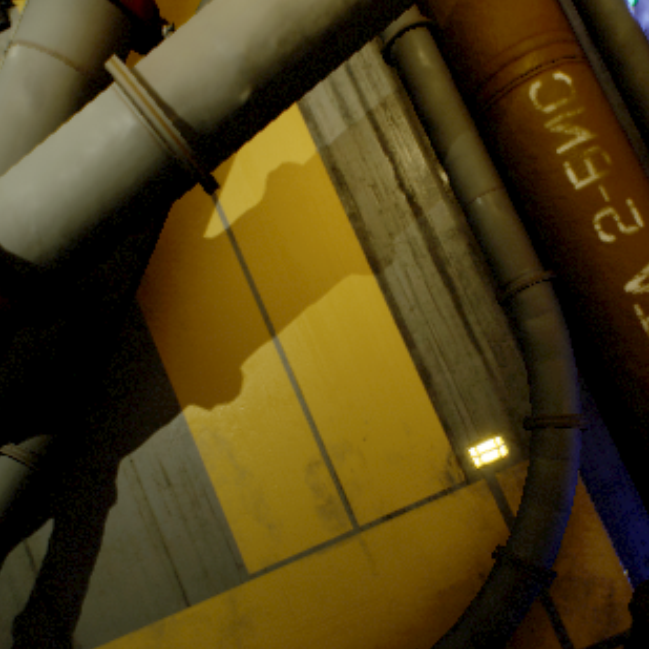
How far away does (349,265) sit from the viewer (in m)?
3.88

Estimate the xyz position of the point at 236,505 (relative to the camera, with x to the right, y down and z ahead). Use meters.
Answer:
(-0.49, 1.03, 3.69)

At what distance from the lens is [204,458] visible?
3.78 m

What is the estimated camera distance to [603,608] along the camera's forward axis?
10.8ft

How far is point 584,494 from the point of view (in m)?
3.42

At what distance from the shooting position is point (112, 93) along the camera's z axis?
2.93 meters

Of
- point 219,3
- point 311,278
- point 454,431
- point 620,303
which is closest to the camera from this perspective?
point 219,3

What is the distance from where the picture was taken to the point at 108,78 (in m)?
3.76

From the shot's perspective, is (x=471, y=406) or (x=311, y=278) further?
(x=311, y=278)

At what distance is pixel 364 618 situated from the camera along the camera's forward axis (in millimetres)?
3458

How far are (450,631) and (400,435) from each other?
1.05 m

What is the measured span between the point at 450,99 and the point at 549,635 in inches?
113

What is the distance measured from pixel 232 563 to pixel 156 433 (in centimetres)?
86

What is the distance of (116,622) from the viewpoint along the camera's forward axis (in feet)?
12.0

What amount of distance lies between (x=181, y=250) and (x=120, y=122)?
49.0 inches

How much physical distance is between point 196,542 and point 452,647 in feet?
4.96

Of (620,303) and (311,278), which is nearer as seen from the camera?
(620,303)

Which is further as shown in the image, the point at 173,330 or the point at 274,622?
the point at 173,330

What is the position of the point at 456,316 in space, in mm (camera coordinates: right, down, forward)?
(742, -27, 3724)

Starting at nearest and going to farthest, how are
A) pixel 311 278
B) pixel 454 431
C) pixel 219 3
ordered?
pixel 219 3, pixel 454 431, pixel 311 278

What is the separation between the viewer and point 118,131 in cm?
286

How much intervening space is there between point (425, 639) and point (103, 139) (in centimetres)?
284

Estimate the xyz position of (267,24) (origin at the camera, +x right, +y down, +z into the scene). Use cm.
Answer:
(-21, -116, 287)
